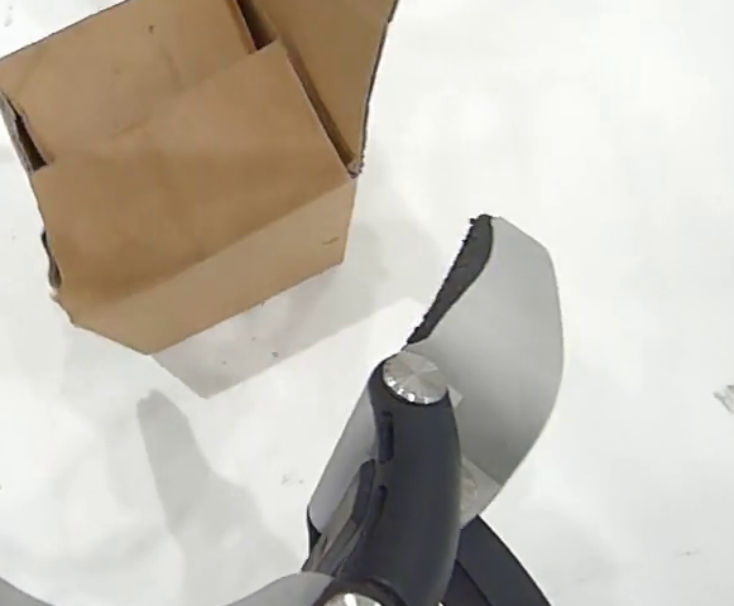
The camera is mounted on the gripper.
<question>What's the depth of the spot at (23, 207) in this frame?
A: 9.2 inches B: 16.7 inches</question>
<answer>A: 9.2 inches</answer>
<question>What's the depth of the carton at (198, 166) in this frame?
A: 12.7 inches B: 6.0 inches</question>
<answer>B: 6.0 inches</answer>
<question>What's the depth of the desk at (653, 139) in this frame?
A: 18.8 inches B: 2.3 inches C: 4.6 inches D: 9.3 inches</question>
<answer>D: 9.3 inches</answer>
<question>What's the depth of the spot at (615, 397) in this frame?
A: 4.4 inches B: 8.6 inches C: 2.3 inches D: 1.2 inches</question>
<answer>B: 8.6 inches</answer>
